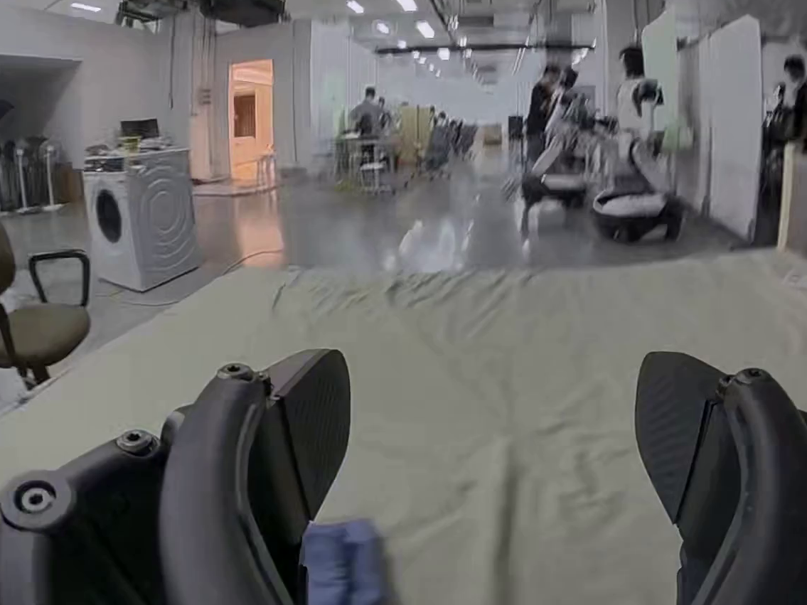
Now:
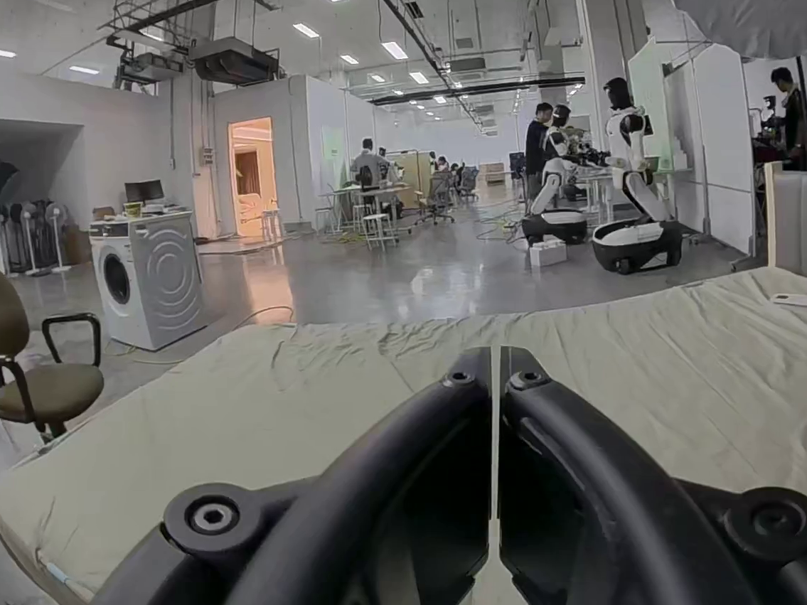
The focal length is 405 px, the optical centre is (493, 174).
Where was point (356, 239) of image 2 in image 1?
[352, 188]
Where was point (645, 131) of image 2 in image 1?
[658, 102]
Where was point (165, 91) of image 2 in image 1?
[167, 28]
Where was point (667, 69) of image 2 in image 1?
[681, 43]
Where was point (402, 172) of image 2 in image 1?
[400, 124]
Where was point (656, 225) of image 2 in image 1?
[659, 197]
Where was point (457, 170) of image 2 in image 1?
[456, 127]
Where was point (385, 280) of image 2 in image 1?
[378, 231]
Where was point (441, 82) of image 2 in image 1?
[446, 36]
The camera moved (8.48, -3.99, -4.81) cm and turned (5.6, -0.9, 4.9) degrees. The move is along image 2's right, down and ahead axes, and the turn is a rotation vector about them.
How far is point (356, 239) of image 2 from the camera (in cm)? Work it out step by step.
Match in image 1: (352, 188)
Lens distortion: small
With the camera's turn undone = (352, 188) rotated by (-5.6, 0.9, -4.9) degrees = (361, 239)
Shift in x = 361 - 356 = 5 px, too small to triangulate
Depth ≈ 585.8 cm
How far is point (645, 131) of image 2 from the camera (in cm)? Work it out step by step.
Match in image 1: (658, 102)
Lens distortion: too large to triangulate
Depth ≈ 310.5 cm
